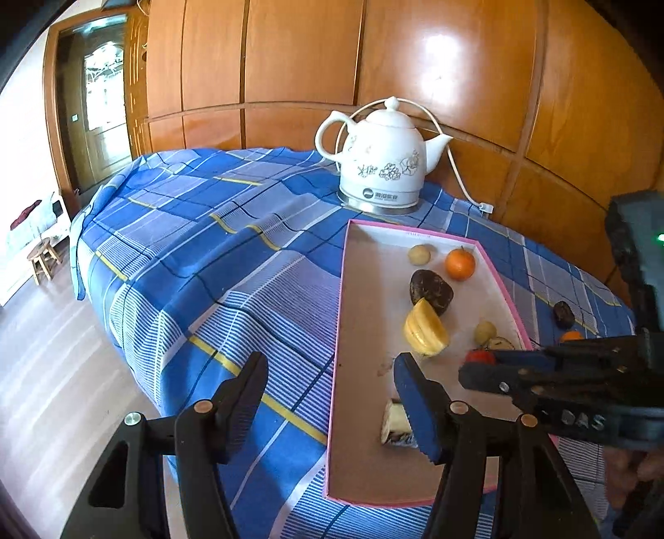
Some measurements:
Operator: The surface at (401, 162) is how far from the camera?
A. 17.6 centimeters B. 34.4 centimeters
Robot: B. 34.4 centimeters
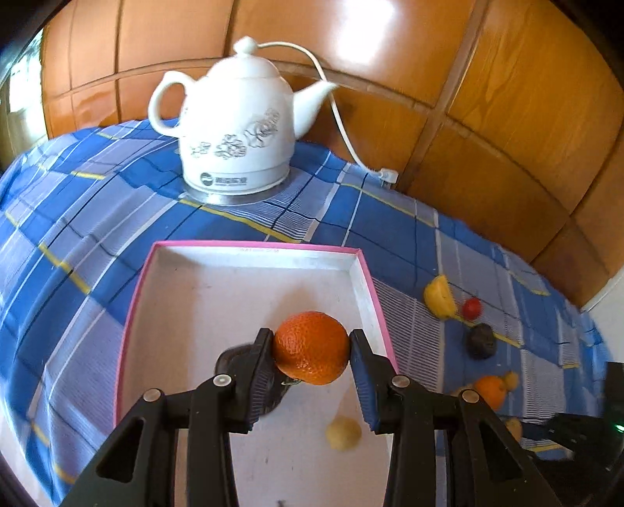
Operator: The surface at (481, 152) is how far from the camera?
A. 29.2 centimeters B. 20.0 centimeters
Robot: A. 29.2 centimeters
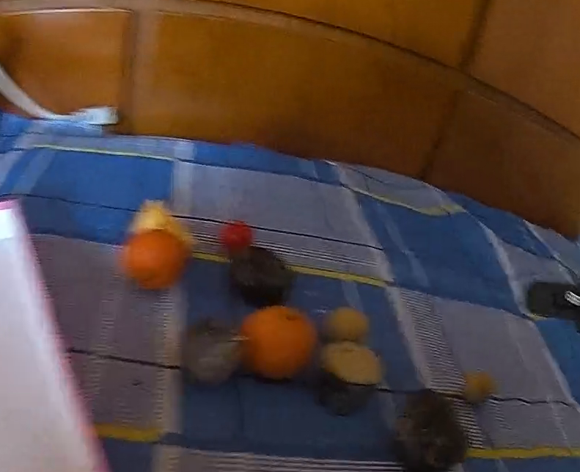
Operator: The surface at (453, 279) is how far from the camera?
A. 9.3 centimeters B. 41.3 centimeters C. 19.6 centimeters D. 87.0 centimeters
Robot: B. 41.3 centimeters
